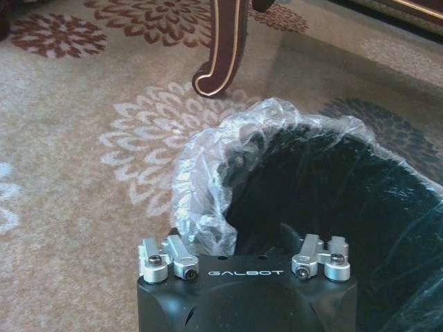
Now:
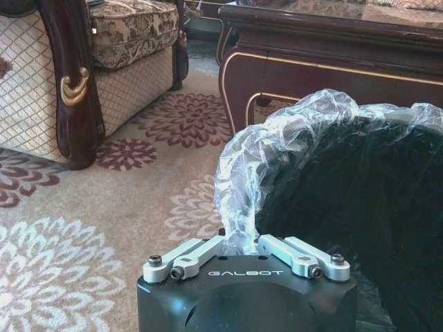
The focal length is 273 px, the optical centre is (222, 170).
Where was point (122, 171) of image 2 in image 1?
[49, 57]
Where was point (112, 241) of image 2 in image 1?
[11, 154]
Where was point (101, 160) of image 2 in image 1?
[18, 36]
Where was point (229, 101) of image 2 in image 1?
out of view
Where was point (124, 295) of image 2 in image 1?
[12, 237]
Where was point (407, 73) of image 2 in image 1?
out of view
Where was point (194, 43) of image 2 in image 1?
out of view
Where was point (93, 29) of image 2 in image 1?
out of view
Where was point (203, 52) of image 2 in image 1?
out of view
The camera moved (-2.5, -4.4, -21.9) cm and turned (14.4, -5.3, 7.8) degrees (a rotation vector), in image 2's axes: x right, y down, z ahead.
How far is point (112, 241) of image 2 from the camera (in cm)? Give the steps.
Match in image 1: (11, 154)
Lens distortion: small
Without the rotation = (11, 154) rotated by (-14.4, 5.3, -7.8) degrees = (48, 248)
Parallax in x = 48 − 112 = -64 px
Pixels from centre = 48 − 222 = -174 px
Depth = (focal length × move right − pixels from centre × move ahead) ÷ parallax = (273 × (-2.5) − (-174) × (-21.9)) ÷ (-64) = (-682.5 − 3810.6) ÷ (-64) = -4493.1 ÷ (-64) = 70.2 cm
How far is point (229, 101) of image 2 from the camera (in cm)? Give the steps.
Match in image 1: out of view, so can't triangulate
Estimated depth ≈ 77.3 cm
